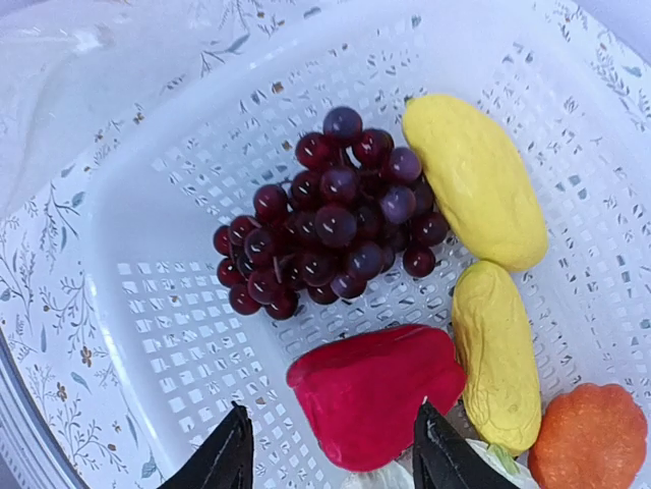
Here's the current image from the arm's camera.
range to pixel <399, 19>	15 centimetres
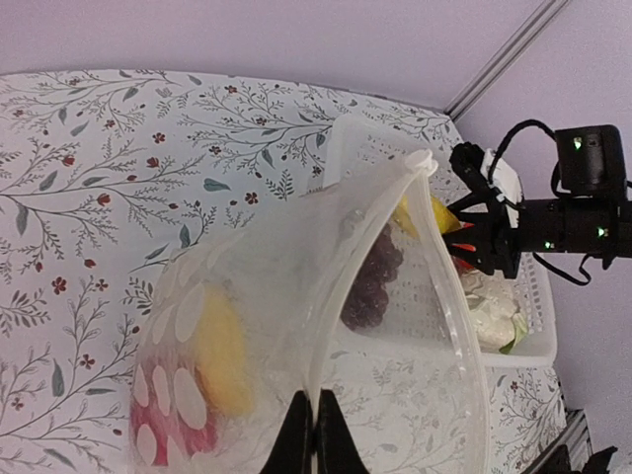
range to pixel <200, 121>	41 centimetres
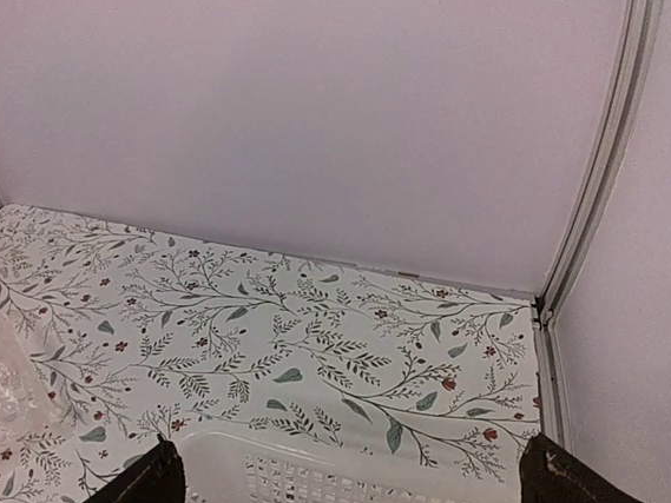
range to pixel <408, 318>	49 centimetres
